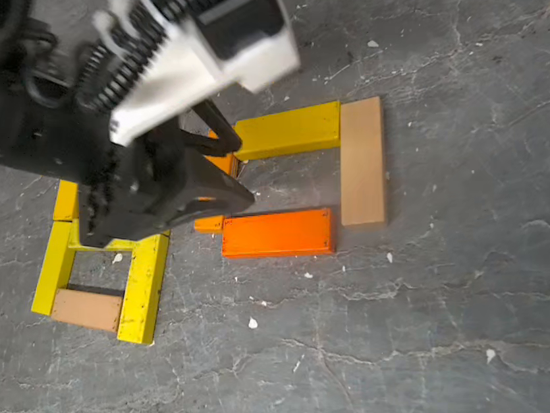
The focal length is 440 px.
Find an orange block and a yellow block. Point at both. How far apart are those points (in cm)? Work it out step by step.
Orange block: pixel (286, 232), depth ≈ 33.1 cm
Yellow block: pixel (295, 130), depth ≈ 34.9 cm
Offset across the image ≈ 7.5 cm
Depth offset = 34.9 − 33.1 = 1.8 cm
Distance = √(offset across the image² + depth offset²) = √(7.5² + 1.8²) = 7.7 cm
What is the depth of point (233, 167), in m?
0.377
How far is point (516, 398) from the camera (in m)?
0.250
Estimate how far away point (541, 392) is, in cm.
24.5
